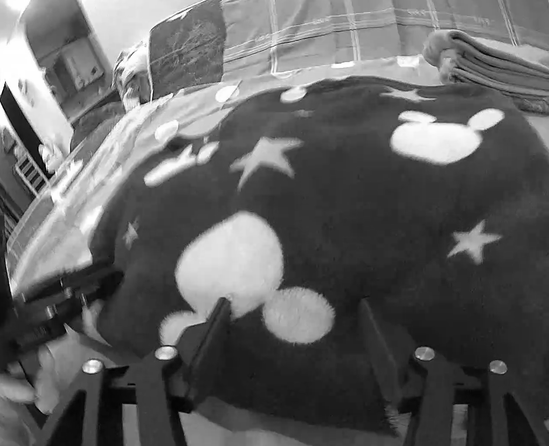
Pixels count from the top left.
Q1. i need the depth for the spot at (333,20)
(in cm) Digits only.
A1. 74.3

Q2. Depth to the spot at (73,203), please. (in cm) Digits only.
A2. 54.3

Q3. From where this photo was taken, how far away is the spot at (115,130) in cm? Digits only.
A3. 73.8

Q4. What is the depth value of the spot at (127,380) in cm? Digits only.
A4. 6.0

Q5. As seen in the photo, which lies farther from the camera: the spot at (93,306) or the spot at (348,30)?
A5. spot at (348,30)

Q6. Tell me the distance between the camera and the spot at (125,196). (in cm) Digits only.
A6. 23.7

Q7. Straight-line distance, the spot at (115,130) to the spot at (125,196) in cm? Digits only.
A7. 69.3

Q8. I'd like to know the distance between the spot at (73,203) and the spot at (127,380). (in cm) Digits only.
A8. 68.9

